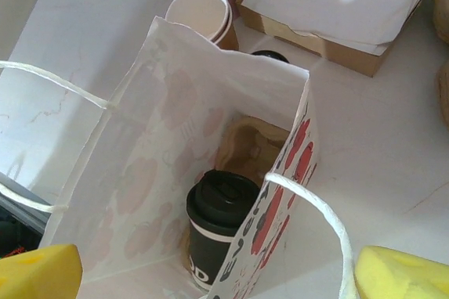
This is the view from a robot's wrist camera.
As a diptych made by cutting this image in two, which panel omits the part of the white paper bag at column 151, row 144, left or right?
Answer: right
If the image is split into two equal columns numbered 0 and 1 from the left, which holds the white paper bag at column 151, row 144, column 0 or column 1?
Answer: column 0
